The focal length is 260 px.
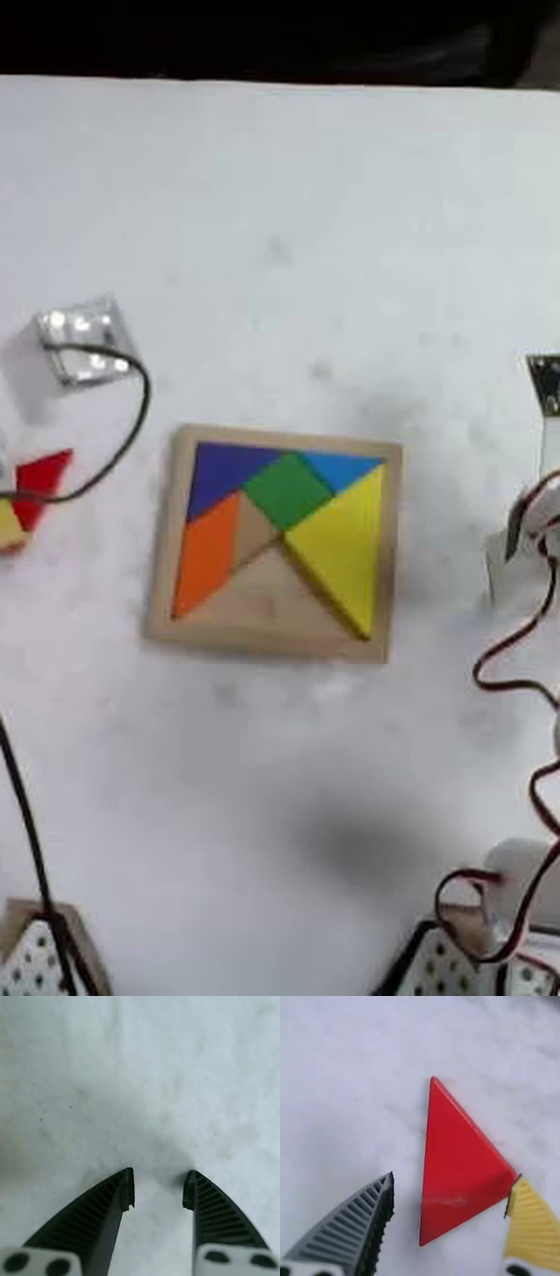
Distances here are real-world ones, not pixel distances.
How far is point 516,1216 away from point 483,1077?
6.8 centimetres

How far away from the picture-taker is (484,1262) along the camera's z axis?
0.537 ft

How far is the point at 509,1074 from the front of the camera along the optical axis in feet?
0.424

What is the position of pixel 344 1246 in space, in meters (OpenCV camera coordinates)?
(-0.024, 0.035, 0.082)

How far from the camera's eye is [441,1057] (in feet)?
0.445

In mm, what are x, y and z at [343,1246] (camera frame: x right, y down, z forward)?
(-24, 35, 82)

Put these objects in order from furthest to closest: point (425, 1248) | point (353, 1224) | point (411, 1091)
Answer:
point (425, 1248)
point (411, 1091)
point (353, 1224)

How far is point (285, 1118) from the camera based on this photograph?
0.176 m

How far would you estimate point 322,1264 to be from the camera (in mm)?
75

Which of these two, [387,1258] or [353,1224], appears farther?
[387,1258]

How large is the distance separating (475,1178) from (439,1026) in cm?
7.8

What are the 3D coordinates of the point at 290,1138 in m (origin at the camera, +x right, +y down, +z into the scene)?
(-0.090, 0.001, 0.180)

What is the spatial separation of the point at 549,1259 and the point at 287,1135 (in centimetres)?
16.9

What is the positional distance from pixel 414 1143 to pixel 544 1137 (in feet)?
0.221

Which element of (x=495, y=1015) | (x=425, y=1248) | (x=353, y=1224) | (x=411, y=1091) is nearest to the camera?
(x=353, y=1224)

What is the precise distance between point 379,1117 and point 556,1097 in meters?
0.093

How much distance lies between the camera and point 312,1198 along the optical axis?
19.1cm

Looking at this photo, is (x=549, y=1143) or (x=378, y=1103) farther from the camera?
(x=378, y=1103)

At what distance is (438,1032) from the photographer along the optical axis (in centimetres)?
13.3

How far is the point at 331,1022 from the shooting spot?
0.147m

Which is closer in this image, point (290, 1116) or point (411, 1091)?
point (411, 1091)

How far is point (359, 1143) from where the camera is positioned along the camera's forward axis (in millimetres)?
165

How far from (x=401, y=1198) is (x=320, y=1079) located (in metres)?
0.090
